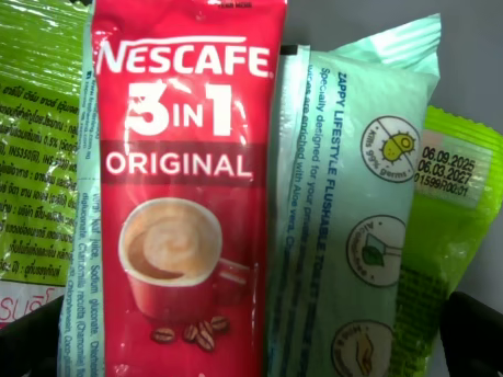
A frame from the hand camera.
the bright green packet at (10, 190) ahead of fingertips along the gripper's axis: 0.010 meters
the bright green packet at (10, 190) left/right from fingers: left by 0.065 meters
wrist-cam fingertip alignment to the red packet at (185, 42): left by 0.013 meters and up by 0.068 meters
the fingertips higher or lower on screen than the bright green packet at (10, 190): lower
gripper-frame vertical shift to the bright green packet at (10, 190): up by 0.032 meters
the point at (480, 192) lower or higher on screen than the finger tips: higher
